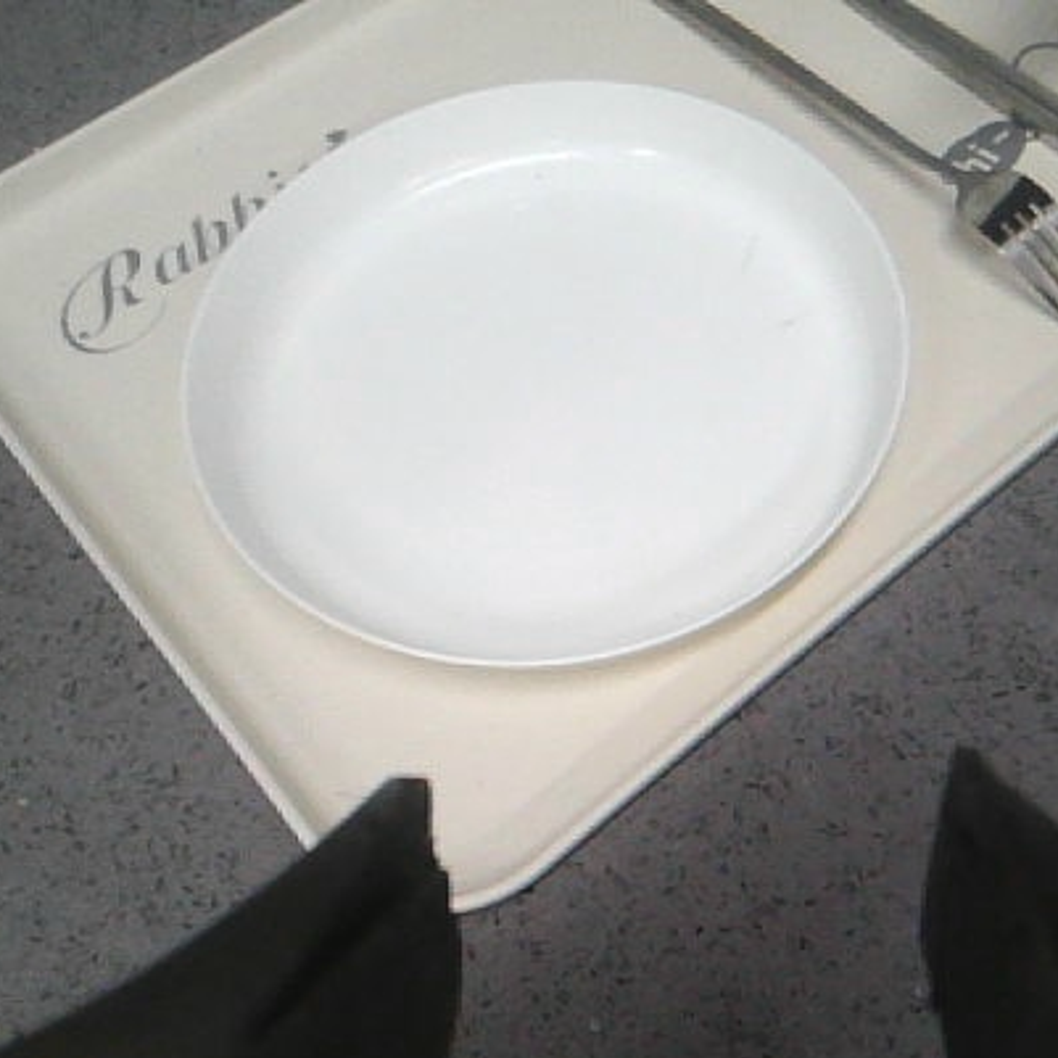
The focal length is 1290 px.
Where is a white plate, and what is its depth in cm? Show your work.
Pixel: (544, 375)
Endpoints: (186, 373), (906, 373)
Size in the image = 906 - 186 = 720 px
Physical size: about 18.3 cm
Depth = focal length * physical size / size in the image = 1290 * 18.3 / 720 = 32.8 cm
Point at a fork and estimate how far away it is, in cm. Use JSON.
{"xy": [1006, 209], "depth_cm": 34.7}
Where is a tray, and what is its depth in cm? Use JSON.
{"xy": [56, 278], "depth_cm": 37.3}
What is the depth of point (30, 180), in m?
0.381
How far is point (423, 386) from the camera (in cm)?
34.6
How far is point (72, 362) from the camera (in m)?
0.358
